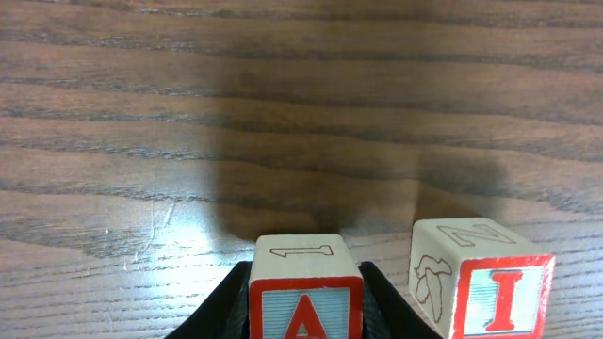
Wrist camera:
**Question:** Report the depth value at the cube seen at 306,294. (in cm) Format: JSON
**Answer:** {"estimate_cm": 8.0}

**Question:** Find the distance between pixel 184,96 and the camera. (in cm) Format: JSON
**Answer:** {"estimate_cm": 9.7}

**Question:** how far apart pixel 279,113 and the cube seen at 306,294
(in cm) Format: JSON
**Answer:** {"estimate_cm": 5.6}

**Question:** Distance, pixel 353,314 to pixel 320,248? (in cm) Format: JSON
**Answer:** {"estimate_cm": 2.2}

